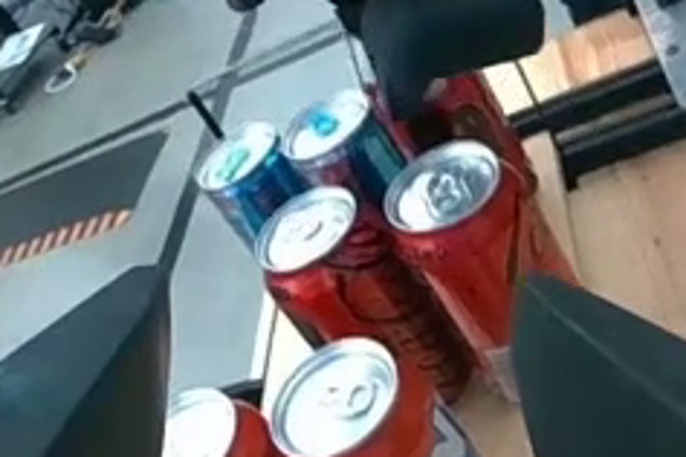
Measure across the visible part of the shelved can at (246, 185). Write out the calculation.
Real size: about 4.5 cm
Endpoints: (218, 210), (282, 156)
Size in pixels = sqrt((282 - 218)^2 + (210 - 156)^2) = 84 px
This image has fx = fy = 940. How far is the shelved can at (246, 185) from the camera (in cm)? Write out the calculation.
Depth = focal length * real size / size in pixels = 940 * 4.5 / 84 = 50.4 cm
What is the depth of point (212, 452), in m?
0.364
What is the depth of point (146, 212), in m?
2.871
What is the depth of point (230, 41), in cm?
361.3
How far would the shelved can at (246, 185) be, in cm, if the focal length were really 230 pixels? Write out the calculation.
Depth = focal length * real size / size in pixels = 230 * 4.5 / 84 = 12.3 cm
